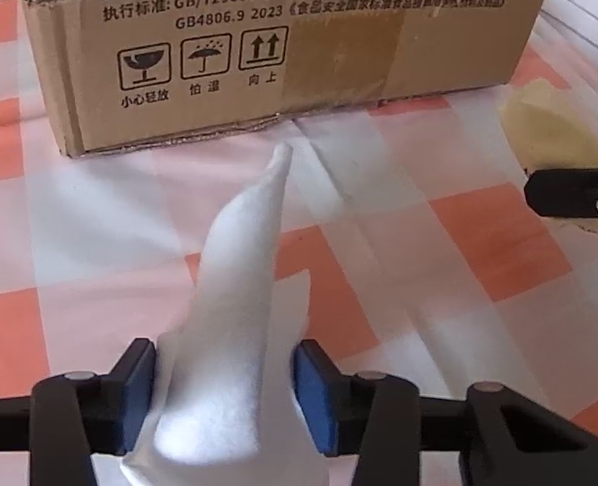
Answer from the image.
Which is further into the scene, pixel (129, 304) or pixel (457, 260)?
pixel (457, 260)

Estimate the distance between the camera and pixel (493, 132). (Unit: millimeters)
272

Need depth of pixel (403, 426) from the camera. (Unit: millimeters)
83

how far away is pixel (280, 109) from the camera in this shot
(Unit: millimeters)
235

